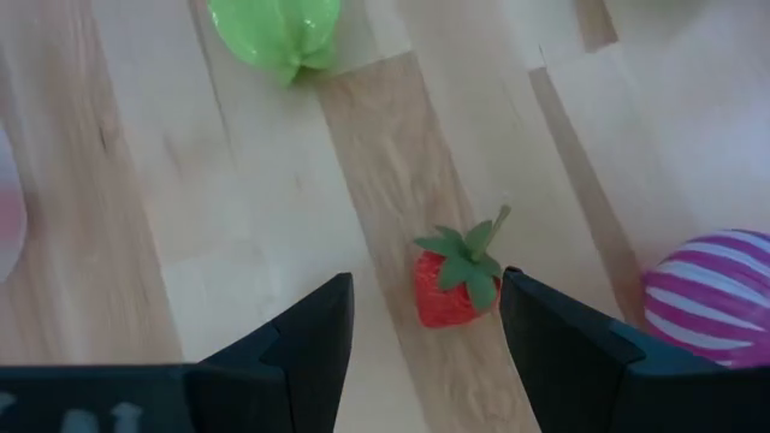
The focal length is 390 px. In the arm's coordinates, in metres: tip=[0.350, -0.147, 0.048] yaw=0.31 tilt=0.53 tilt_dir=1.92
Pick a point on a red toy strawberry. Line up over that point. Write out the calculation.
Red toy strawberry: at (458, 274)
Spot straight below the gripper: (419, 288)
Offset right in the image ~ 0.013 m
Offset up in the image ~ 0.004 m
Image right, in the arm's axes = (cos(yaw), sin(yaw)) = (cos(0.31), sin(0.31)) = (0.952, 0.305)
Image up, in the arm's axes = (-sin(yaw), cos(yaw)) = (-0.305, 0.952)
Move = offset right * image right + offset up * image up = 0.013 * (0.952, 0.305) + 0.004 * (-0.305, 0.952) = (0.011, 0.008) m
New position = tip + move = (0.350, -0.147) + (0.011, 0.008) = (0.361, -0.139) m
Distance to move = sqrt(0.011**2 + 0.008**2) = 0.014 m
Lined up before the move (within 0.02 m)? 0.014 < 0.02, so yes
